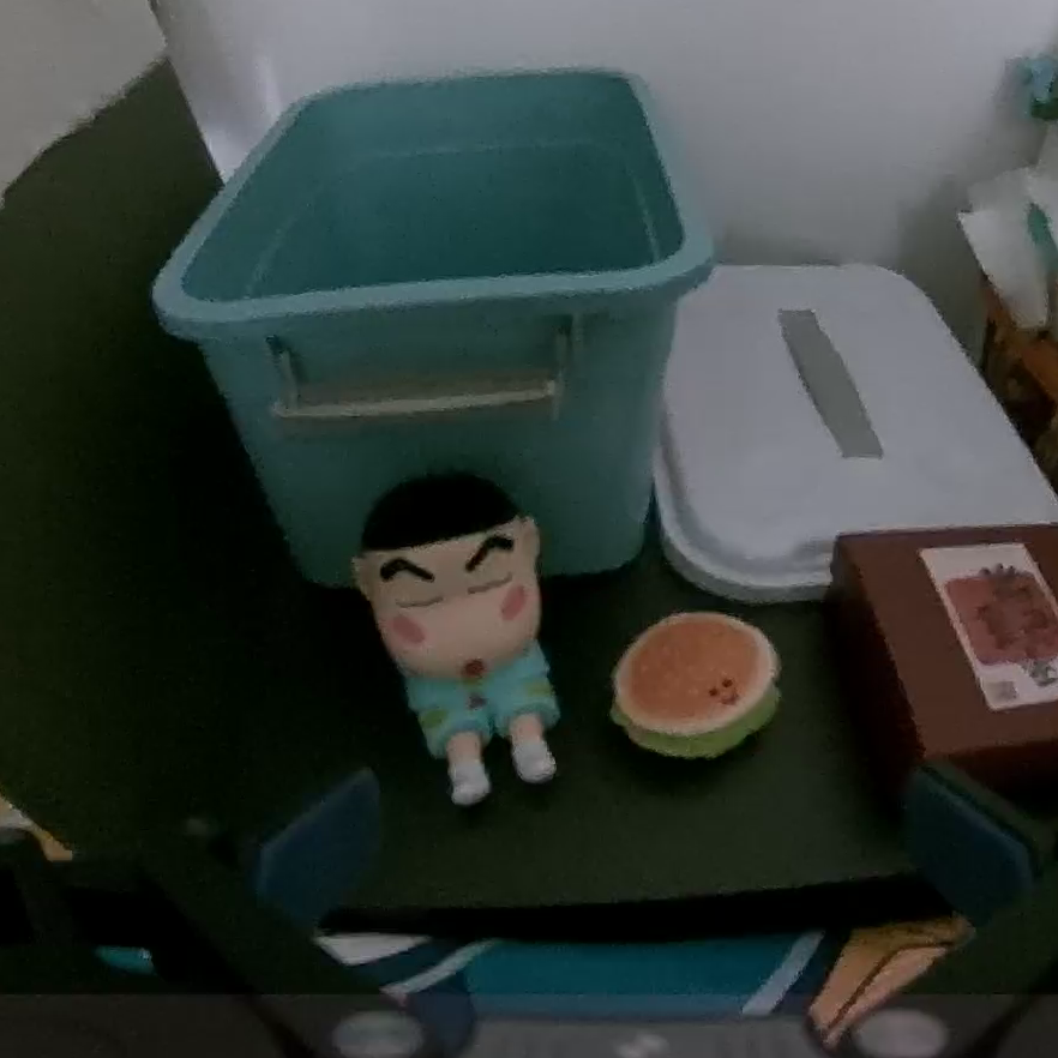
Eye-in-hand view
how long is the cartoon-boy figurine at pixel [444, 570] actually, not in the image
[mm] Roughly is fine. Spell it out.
one hundred ten millimetres
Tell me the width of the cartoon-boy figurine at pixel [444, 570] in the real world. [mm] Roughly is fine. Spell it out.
fifty-one millimetres
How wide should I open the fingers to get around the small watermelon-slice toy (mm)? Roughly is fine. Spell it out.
fifty-eight millimetres
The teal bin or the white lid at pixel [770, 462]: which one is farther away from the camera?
the white lid
